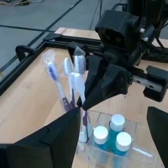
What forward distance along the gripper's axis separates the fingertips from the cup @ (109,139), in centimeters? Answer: 11.1 cm
